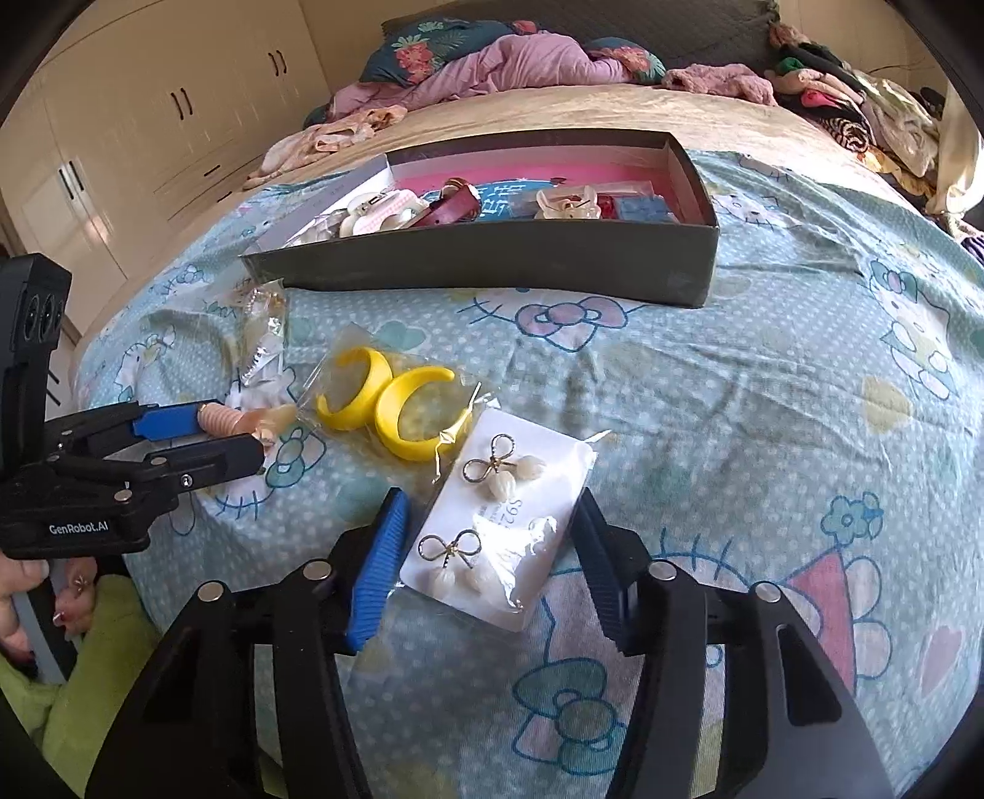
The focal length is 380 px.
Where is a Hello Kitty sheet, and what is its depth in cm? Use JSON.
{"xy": [797, 425], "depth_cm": 10.3}
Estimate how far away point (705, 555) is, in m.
0.093
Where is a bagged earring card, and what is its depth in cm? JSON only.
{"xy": [486, 544], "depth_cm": 10.2}
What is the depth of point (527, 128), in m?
0.458
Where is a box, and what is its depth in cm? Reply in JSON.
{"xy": [647, 262], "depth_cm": 14.4}
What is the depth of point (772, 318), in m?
0.133
